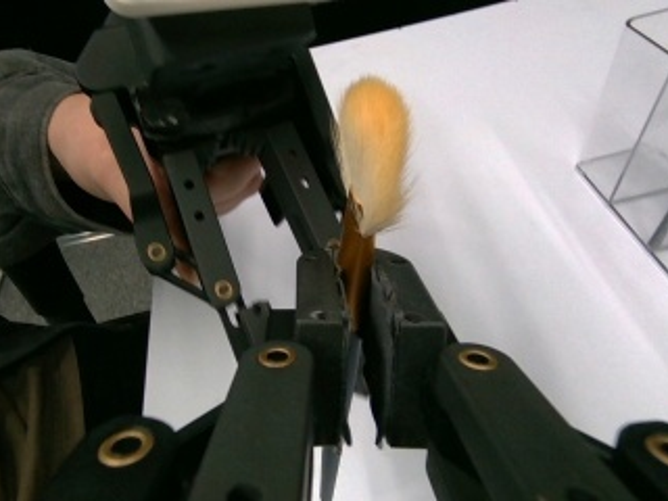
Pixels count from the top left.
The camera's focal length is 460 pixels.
Question: Could you estimate how far the brush at (x=374, y=157) is from the camera?
(a) 141 mm (b) 42 mm (c) 77 mm
Answer: (c)

Question: Say whether the spot at pixel (x=257, y=113) sits closer to the lens than the spot at pixel (x=566, y=358) does.
(a) No (b) Yes
Answer: (b)

Question: the spot at pixel (x=598, y=30) or the spot at pixel (x=276, y=99) nearer to camera
(a) the spot at pixel (x=598, y=30) (b) the spot at pixel (x=276, y=99)
Answer: (b)

Question: depth from camera for the spot at pixel (x=287, y=46)
(a) 216 mm (b) 133 mm (c) 349 mm
Answer: (b)

Question: Depth reading at the spot at pixel (x=165, y=186)?
(a) 315 mm (b) 143 mm
Answer: (b)

